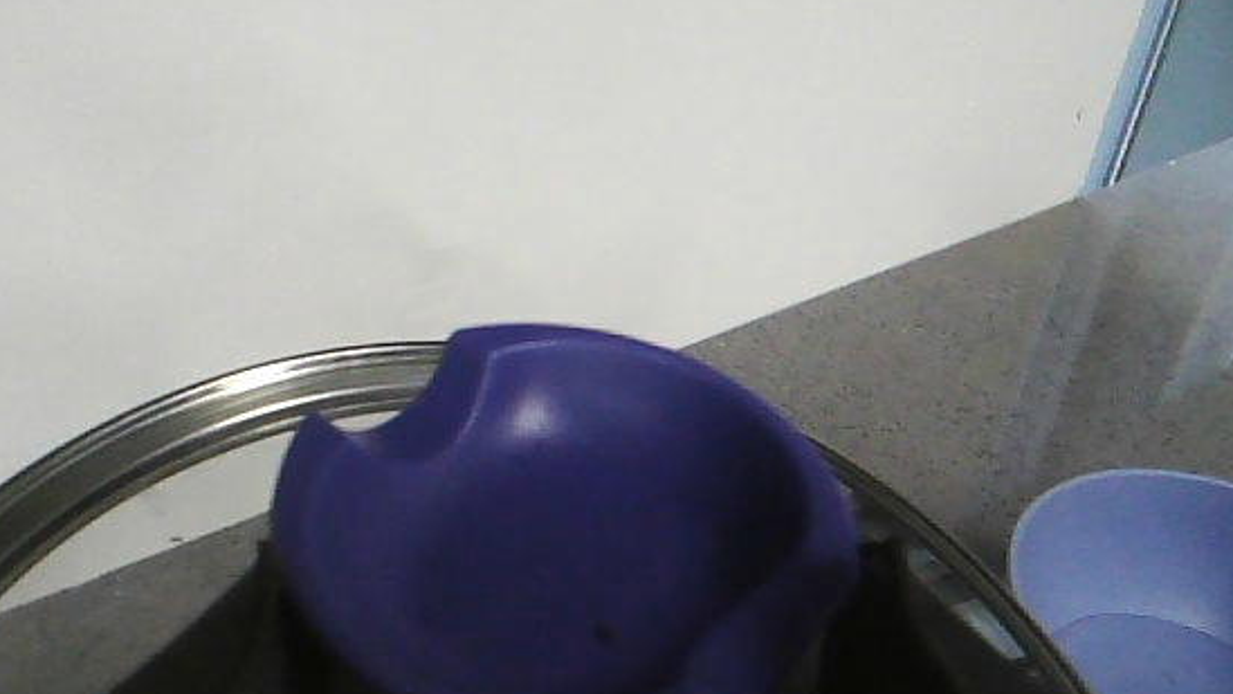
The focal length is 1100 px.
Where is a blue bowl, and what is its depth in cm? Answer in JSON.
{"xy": [582, 553], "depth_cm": 12.1}
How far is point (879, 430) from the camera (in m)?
0.531
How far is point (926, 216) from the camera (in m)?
0.657
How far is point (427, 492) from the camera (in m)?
0.121
